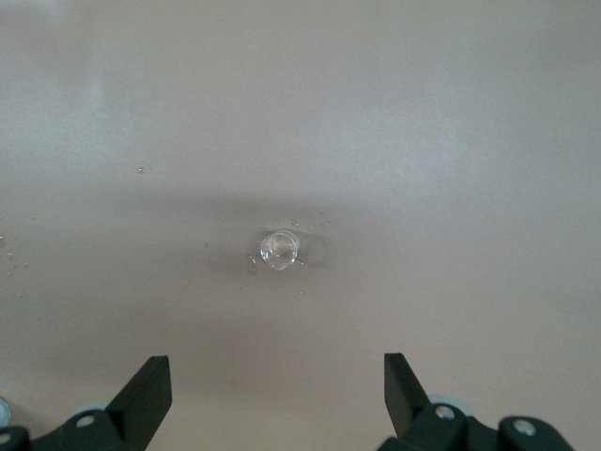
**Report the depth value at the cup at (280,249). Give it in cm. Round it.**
57 centimetres

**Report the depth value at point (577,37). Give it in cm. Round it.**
49 centimetres

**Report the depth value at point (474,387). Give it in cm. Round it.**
57 centimetres

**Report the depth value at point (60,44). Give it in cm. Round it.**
55 centimetres

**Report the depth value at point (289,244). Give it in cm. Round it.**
56 centimetres

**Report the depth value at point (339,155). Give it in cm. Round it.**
54 centimetres

